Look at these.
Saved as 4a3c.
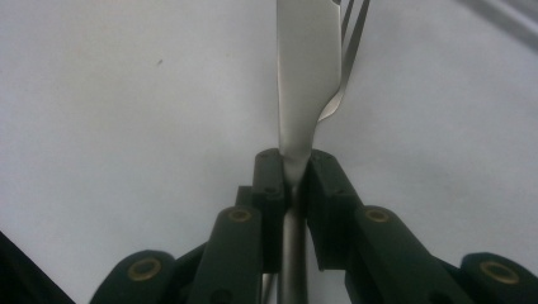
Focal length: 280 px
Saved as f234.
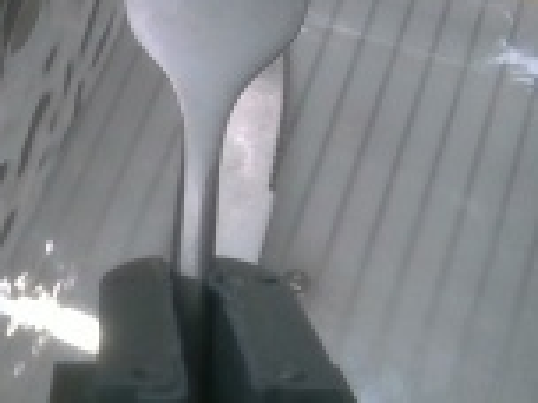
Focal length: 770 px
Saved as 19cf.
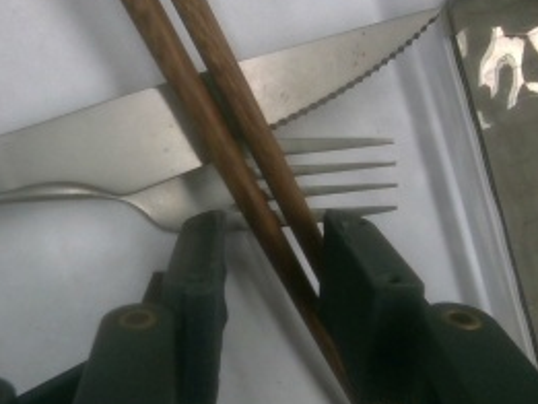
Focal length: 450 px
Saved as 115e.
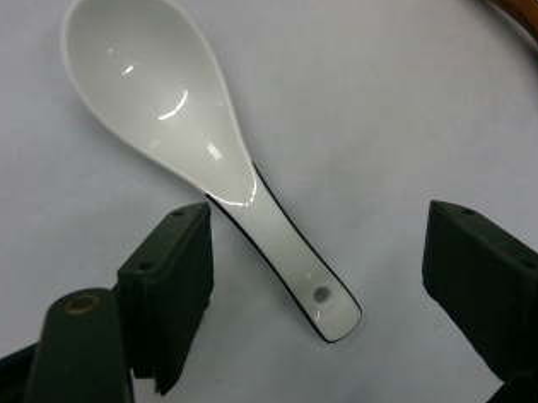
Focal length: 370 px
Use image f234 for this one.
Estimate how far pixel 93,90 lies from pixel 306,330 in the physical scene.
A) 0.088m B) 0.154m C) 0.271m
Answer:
B)
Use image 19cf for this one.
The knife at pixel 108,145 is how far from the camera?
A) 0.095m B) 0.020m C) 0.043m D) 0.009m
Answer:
A)
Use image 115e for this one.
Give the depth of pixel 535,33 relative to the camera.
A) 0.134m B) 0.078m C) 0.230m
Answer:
A)
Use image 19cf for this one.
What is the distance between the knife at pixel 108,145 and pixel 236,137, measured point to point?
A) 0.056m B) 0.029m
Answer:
B)
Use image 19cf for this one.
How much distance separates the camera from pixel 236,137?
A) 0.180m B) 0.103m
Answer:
B)
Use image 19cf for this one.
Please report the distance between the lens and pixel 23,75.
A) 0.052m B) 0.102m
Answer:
B)
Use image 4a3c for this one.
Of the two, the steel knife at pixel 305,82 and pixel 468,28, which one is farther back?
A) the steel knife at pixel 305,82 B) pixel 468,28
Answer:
B)
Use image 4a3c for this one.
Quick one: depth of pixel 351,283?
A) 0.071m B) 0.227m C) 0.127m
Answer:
A)
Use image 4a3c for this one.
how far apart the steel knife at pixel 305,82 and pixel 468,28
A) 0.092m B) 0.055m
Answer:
A)
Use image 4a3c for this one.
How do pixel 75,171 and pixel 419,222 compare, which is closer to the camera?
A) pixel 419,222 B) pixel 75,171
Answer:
A)
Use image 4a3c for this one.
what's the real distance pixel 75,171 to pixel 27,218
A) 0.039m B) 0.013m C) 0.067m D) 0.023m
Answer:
A)
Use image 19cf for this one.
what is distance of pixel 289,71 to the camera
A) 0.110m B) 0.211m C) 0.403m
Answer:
A)
